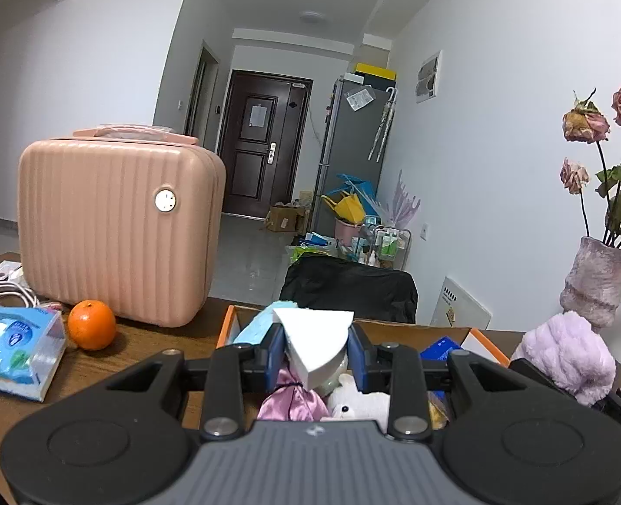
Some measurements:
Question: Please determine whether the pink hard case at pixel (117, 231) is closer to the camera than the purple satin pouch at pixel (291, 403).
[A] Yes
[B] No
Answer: B

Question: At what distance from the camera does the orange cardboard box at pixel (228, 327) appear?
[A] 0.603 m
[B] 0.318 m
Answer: B

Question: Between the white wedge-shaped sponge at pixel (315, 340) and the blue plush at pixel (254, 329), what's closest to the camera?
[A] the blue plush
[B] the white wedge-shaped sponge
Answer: B

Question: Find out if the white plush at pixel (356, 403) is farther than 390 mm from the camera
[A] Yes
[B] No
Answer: B

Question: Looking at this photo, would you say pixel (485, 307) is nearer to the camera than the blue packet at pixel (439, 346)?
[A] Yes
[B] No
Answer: B

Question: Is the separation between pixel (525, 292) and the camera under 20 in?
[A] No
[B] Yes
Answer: A

